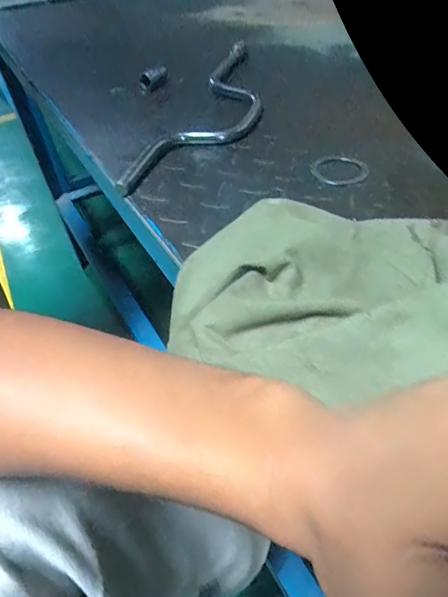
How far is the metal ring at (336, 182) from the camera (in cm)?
38.5
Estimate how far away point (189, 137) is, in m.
0.471
